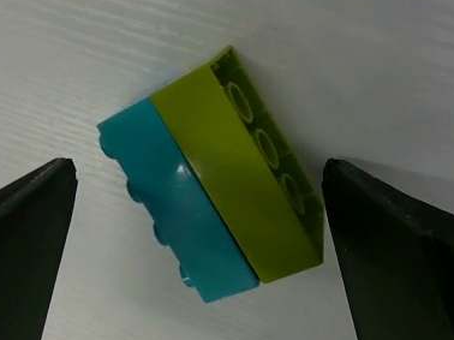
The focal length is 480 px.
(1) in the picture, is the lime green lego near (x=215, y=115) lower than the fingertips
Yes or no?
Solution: no
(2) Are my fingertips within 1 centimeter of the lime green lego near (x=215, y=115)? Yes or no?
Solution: no
